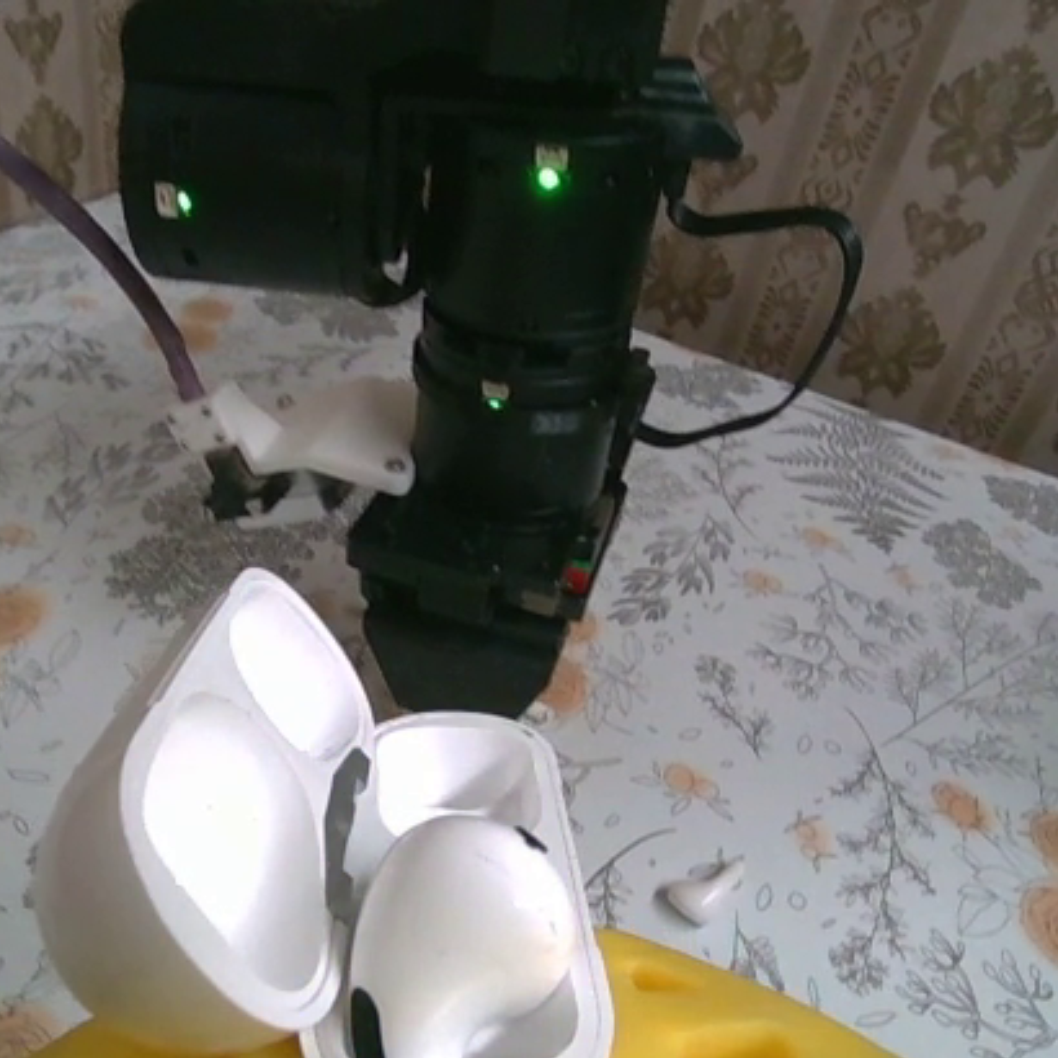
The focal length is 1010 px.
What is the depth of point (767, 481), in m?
0.531
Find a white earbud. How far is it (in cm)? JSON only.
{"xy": [465, 930], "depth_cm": 6.3}
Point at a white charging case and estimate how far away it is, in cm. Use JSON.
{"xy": [207, 850], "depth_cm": 6.5}
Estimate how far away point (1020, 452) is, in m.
0.643
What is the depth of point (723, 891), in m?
0.320
